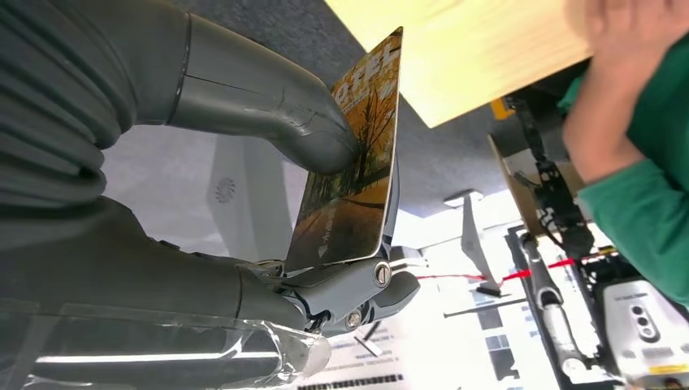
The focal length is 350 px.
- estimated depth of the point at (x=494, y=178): 10.3 ft
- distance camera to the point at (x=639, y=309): 4.4 ft
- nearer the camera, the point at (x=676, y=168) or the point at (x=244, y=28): The point at (x=676, y=168)
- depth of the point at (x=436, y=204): 11.5 ft
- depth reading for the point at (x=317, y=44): 4.4 ft
